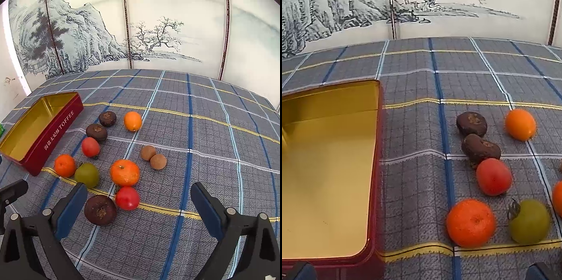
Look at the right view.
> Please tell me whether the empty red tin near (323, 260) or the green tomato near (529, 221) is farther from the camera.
the green tomato
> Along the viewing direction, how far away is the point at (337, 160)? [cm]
27.1 centimetres
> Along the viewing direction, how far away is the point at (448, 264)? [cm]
16.9 centimetres
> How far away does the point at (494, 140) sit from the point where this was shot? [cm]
28.9 centimetres
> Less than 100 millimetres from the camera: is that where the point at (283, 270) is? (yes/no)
no
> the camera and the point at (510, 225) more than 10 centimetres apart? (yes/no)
yes
